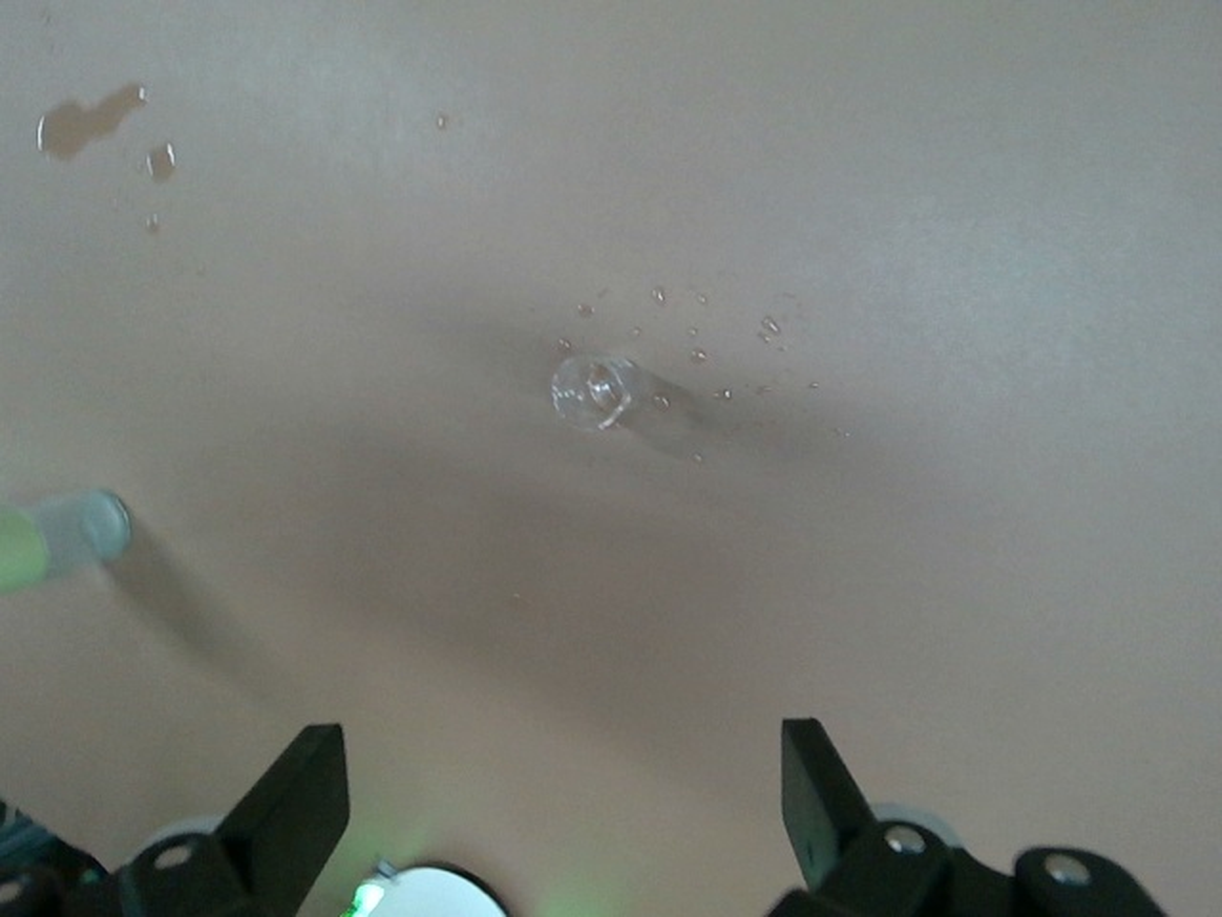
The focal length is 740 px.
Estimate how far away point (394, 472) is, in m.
0.622
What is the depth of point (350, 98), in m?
0.573
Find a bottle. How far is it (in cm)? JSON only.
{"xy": [65, 533], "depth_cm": 67.1}
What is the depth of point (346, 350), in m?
0.615
